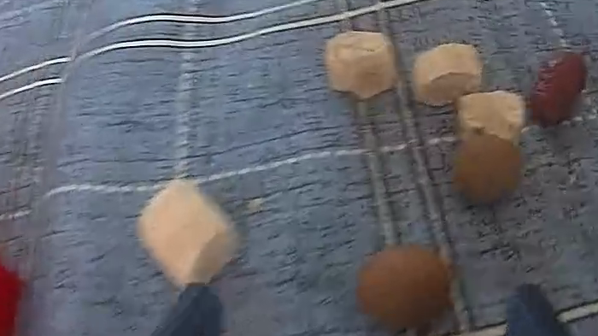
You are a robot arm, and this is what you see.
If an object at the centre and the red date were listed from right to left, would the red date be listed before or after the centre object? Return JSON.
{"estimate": "before"}
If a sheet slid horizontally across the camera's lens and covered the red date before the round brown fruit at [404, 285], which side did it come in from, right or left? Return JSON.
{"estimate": "right"}
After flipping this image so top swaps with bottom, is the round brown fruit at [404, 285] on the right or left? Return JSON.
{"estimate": "right"}
